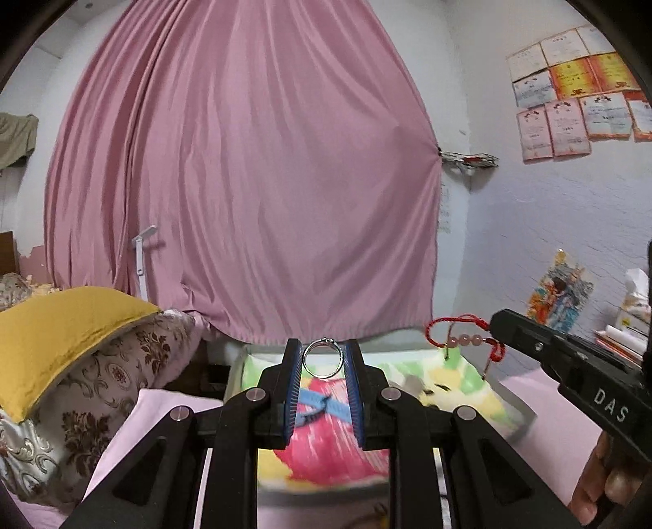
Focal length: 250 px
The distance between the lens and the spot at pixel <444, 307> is 132.7 cm.
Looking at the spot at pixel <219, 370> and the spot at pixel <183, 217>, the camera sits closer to the spot at pixel <183, 217>.
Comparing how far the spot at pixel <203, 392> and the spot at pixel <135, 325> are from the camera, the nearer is the spot at pixel <135, 325>.
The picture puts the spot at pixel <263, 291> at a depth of 117.6 cm.
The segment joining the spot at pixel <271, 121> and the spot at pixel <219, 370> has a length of 130.5 cm.
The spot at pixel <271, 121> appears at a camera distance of 97.3 cm.
